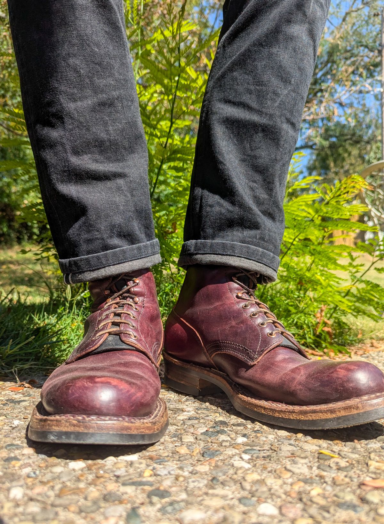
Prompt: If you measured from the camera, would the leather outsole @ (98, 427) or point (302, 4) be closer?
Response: It looks like the leather outsole @ (98, 427) is nearer.

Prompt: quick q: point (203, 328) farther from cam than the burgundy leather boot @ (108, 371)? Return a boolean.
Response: true

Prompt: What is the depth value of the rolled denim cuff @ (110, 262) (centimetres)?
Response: Maybe 64.8 cm.

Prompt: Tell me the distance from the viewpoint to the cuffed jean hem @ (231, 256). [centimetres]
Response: Approximately 67.6 cm.

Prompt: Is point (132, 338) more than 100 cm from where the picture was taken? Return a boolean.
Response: false

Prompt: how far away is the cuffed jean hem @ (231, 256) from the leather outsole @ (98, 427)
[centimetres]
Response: ~23.0 cm

